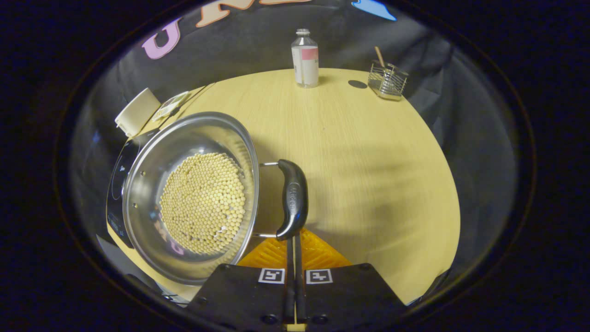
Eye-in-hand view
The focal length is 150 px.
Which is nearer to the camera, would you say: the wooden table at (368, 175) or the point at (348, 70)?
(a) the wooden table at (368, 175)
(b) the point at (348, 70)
a
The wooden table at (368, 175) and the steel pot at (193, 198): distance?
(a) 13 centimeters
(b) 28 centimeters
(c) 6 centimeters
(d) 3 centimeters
b
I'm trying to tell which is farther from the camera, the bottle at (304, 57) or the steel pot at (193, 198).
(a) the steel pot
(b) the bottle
b
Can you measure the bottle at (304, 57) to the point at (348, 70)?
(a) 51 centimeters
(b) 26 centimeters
b
